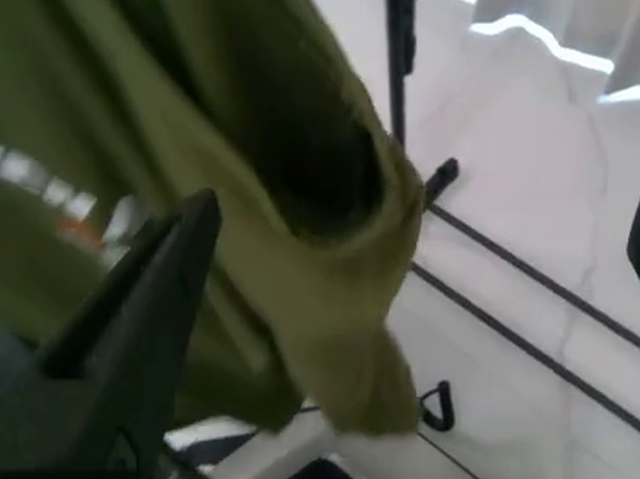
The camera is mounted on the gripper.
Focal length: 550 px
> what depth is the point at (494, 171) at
4.1 feet from the camera.
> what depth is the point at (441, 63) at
4.7 feet from the camera.
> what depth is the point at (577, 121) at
4.2 feet from the camera.
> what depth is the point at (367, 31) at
5.0 feet from the camera.
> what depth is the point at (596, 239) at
3.7 feet from the camera.
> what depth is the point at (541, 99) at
4.3 feet from the camera.
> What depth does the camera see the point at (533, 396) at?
That's 3.3 feet.
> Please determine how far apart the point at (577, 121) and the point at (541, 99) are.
Approximately 0.4 feet.
